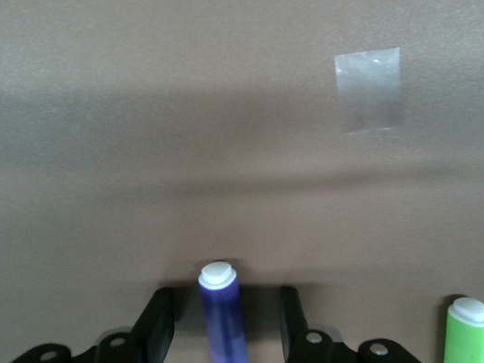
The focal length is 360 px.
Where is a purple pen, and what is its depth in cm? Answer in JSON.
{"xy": [225, 335], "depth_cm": 14.5}
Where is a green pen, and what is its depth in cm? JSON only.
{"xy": [467, 345], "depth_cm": 14.9}
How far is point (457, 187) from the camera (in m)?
0.142
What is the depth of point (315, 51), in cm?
13.1
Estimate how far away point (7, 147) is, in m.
0.139
